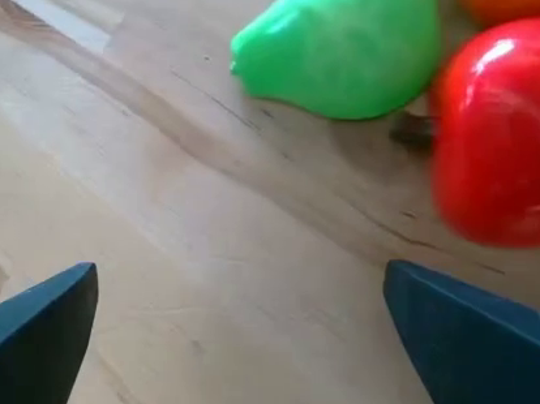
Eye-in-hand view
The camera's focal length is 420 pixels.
Prompt: on the wrist cam picture how far up or down is the red fruit located at (527,145) from where the fingers aim
No need to be exact.
Response: Up: 4 cm

Prompt: Relative to the TCP, is the red fruit located at (527,145) off to the right?
Response: Yes

